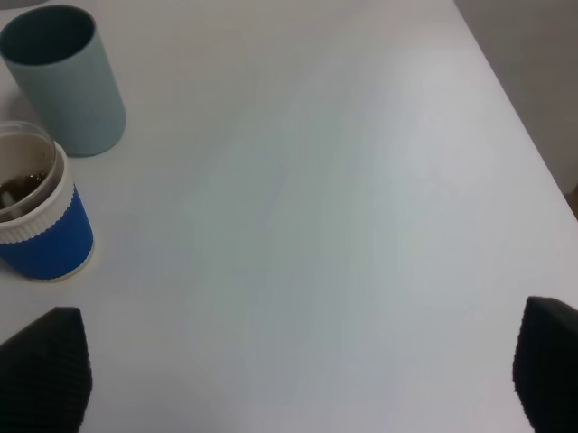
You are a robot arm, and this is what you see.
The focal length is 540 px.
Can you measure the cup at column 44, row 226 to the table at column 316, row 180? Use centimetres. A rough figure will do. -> Roughly 20 centimetres.
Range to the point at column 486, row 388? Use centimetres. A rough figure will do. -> About 33 centimetres.
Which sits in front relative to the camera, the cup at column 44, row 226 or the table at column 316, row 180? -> The cup is closer to the camera.
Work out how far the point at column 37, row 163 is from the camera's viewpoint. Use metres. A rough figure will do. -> 0.36 metres, roughly.
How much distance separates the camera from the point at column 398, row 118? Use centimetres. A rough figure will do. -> Maybe 47 centimetres.
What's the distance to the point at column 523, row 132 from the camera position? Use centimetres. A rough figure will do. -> Estimated at 46 centimetres.
